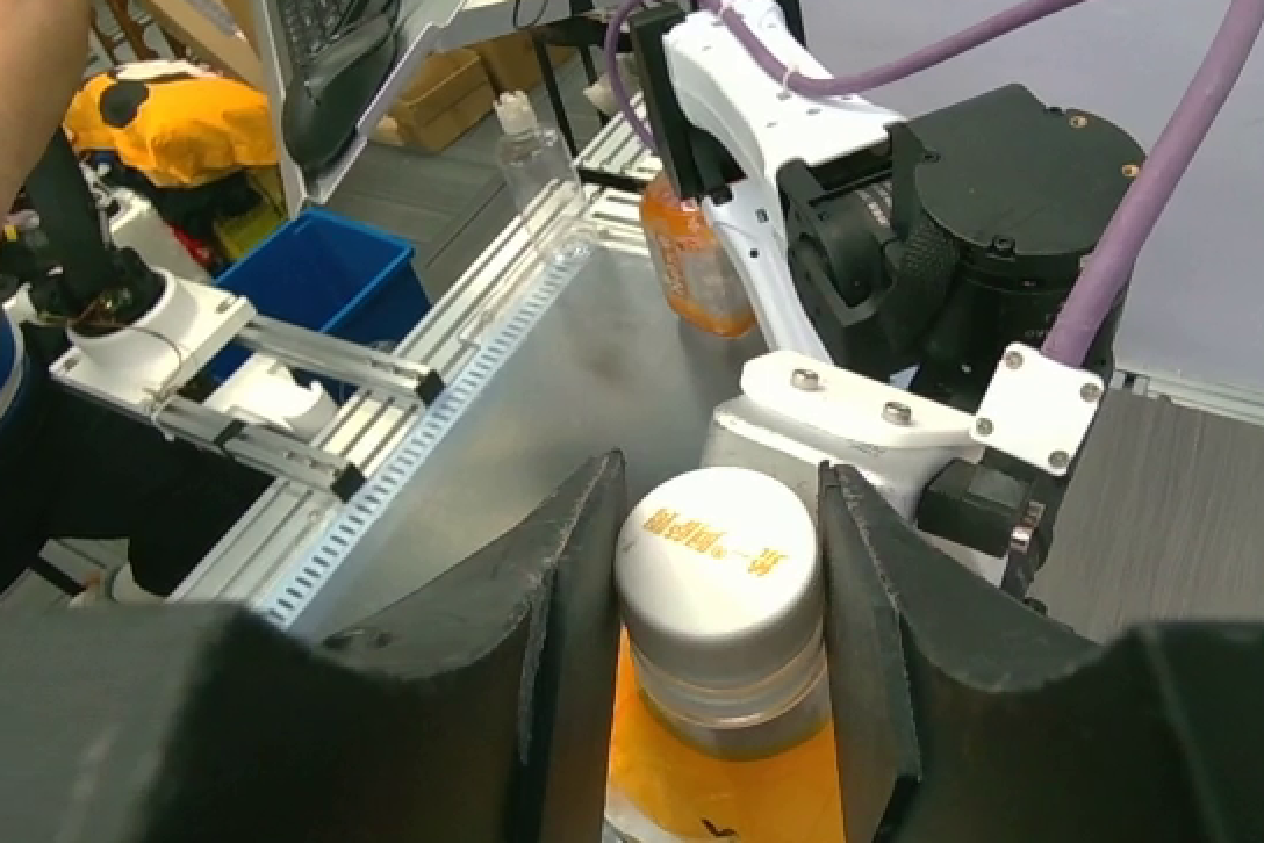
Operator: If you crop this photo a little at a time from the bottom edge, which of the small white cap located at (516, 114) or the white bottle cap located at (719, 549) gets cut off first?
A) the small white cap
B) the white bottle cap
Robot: B
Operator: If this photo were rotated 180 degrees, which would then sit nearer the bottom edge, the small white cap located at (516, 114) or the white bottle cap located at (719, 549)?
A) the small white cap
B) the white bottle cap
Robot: A
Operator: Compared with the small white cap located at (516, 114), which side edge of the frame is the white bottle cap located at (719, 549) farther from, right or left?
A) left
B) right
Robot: A
